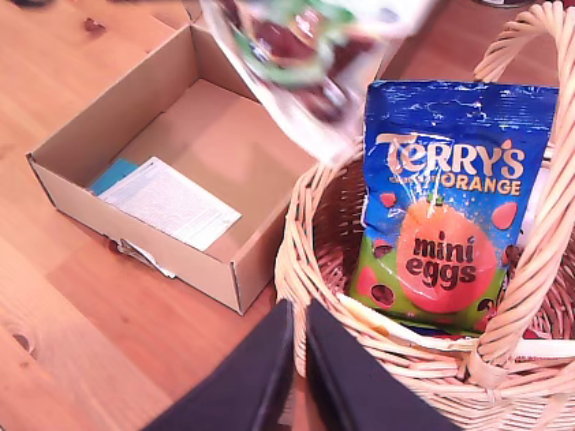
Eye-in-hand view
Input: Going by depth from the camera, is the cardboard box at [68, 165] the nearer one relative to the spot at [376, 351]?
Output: no
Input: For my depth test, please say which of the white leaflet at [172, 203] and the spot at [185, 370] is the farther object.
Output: the white leaflet at [172, 203]
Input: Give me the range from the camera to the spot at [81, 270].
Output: approx. 19.4 inches
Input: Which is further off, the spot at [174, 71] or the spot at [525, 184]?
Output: the spot at [174, 71]
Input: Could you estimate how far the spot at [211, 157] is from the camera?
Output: approx. 21.8 inches
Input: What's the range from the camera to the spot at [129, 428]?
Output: approx. 16.5 inches
